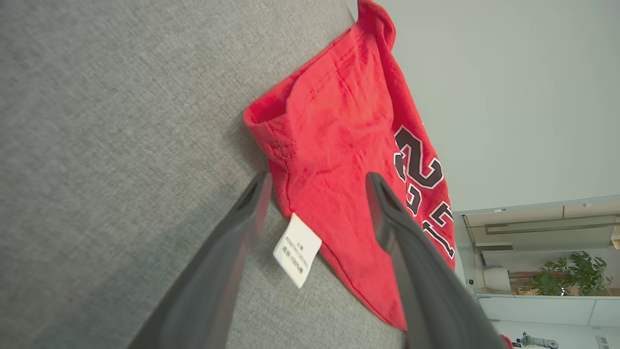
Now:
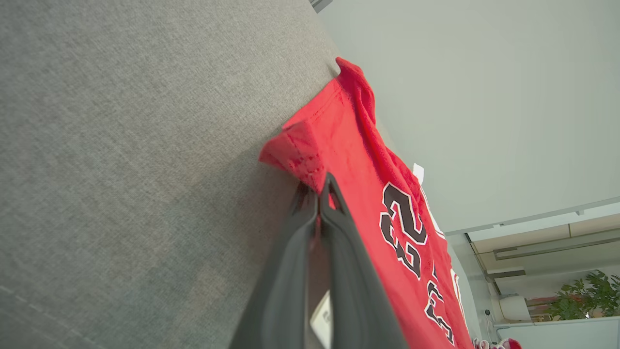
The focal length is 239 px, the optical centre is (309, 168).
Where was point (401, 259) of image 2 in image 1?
hidden
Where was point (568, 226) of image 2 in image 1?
[563, 208]
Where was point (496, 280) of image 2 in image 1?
[483, 252]
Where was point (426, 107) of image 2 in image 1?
[444, 79]
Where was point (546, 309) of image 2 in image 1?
[526, 282]
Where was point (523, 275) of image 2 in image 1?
[510, 249]
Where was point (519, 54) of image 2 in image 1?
[560, 24]
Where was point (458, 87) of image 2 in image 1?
[484, 58]
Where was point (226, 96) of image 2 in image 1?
[163, 70]
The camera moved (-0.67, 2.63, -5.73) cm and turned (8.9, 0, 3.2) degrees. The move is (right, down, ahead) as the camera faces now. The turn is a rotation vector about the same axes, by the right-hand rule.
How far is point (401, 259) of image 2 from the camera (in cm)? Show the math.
Same point in image 1: hidden, so can't triangulate
Depth: about 25.4 cm
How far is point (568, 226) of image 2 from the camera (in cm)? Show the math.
Same point in image 1: (563, 208)
Lens distortion: too large to triangulate
Depth: about 271.7 cm
